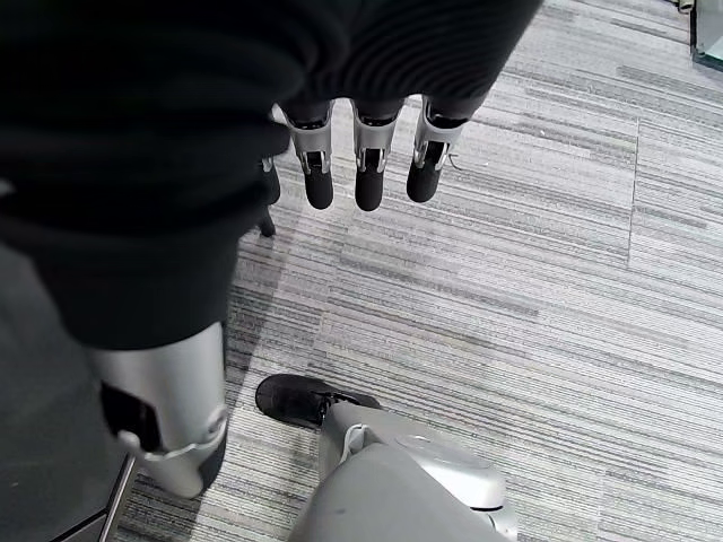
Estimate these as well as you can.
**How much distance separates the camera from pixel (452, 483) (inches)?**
~9.4 in

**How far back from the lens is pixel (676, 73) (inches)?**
~25.4 in

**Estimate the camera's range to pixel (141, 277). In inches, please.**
~2.5 in

